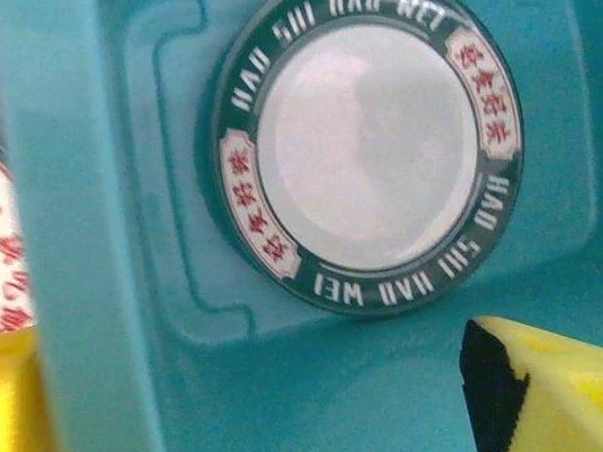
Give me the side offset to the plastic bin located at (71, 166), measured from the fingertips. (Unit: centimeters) left by 2.7
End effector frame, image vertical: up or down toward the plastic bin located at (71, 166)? up
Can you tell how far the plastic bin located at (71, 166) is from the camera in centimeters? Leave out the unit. 7.2
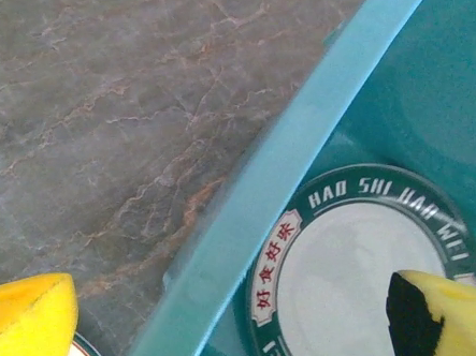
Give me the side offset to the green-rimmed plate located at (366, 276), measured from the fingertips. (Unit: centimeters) right by 9.8
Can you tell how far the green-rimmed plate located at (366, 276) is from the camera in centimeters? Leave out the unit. 29.5
